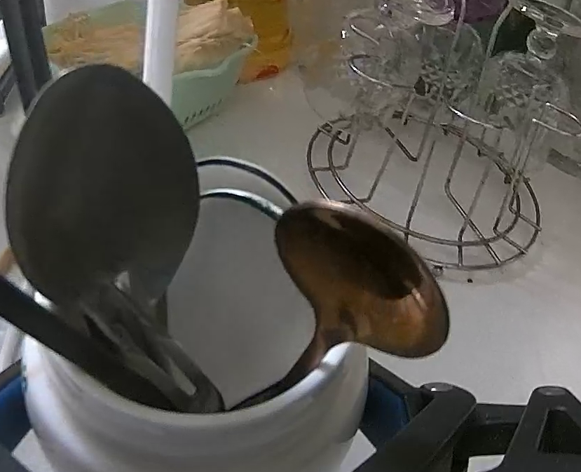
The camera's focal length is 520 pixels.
closest to cam between point (411, 171) and point (34, 189)?
point (34, 189)
Assess if point (42, 207) is at a larger distance from the camera than point (564, 360).
no
Of point (146, 369) and point (530, 278), which sits deeper in the scene?
point (530, 278)
Distance between point (392, 452) and point (411, 171) please
roughly 29.8cm
How far does the camera sit from point (392, 452)?
roughly 7.0cm
Distance between point (146, 369) and point (42, 207) please
roughly 3.1cm
